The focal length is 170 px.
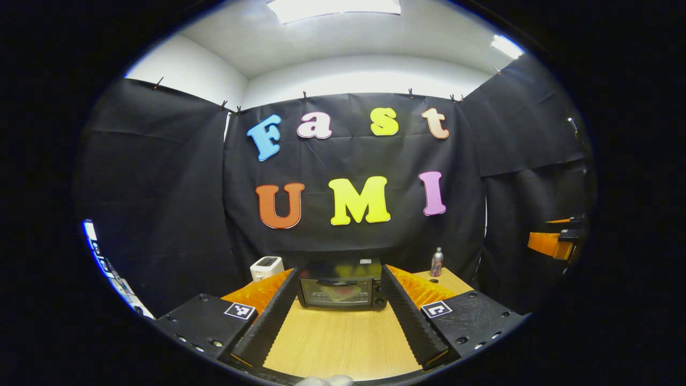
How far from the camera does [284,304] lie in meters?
0.095

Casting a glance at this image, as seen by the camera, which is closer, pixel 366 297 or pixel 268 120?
pixel 366 297

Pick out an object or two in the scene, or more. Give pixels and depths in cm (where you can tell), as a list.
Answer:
- white toaster [266,267]: 66.6 cm
- small bottle [436,262]: 68.7 cm
- electric oven [342,283]: 50.8 cm
- wooden worktop [343,343]

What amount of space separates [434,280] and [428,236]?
0.326m

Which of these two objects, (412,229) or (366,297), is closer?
(366,297)

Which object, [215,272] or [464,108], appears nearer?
[215,272]

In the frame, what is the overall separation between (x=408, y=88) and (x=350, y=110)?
1.942 feet

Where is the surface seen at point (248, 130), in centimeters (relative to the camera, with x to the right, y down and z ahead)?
(-66.4, -53.4, 101.2)

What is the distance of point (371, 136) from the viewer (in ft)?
3.283

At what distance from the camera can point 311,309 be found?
541 mm

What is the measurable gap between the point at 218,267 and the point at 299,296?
60.5 cm

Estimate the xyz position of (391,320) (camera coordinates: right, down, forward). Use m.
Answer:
(0.178, 0.498, 0.434)

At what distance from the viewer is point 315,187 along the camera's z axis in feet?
3.173

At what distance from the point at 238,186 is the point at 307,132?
588mm

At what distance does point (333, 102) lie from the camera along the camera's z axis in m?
1.033

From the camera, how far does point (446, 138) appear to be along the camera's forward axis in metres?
0.938

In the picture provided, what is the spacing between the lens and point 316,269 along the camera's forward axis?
0.606 metres

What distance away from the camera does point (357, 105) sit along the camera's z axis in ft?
3.357
